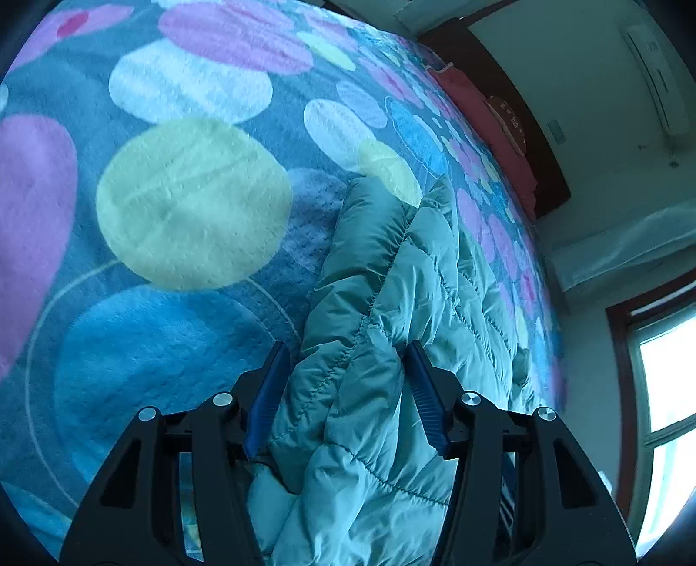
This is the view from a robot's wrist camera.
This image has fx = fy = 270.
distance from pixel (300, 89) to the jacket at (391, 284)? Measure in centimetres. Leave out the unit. 19.3
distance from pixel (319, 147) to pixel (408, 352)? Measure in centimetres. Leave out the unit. 15.8
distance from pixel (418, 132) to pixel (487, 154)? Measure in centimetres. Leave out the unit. 83.6
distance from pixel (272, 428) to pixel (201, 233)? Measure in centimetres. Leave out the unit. 9.2
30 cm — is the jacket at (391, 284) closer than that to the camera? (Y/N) Y.
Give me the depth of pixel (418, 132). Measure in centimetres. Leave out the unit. 35.3
